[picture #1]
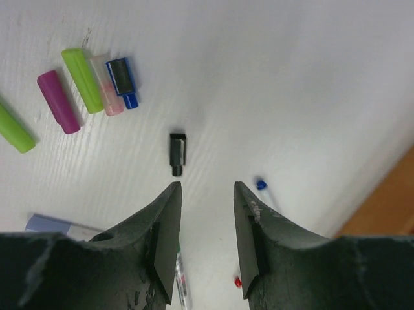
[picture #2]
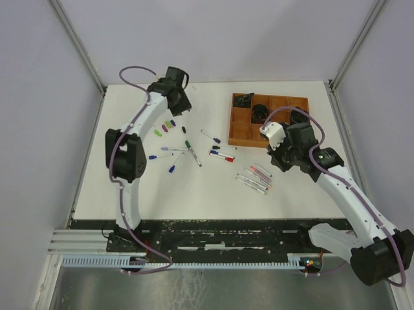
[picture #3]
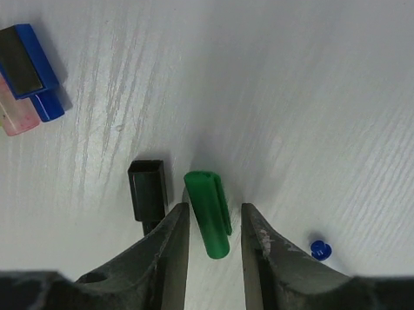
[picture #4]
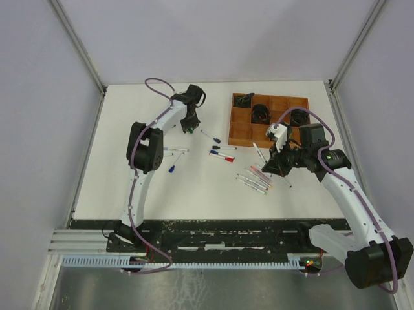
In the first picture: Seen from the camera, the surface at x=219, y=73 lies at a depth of 7.2 inches.
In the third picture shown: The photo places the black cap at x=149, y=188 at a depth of 5.3 inches.
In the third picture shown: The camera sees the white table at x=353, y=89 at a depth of 5.1 inches.
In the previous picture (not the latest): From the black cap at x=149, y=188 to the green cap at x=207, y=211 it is 1.0 inches.
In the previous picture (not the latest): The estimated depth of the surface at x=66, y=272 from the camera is 6.5 inches.
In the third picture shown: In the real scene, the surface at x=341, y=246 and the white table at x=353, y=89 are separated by 2.9 inches, point to point.
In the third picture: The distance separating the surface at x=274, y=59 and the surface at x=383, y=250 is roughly 4.2 inches.
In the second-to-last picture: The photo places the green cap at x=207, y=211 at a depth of 5.6 inches.
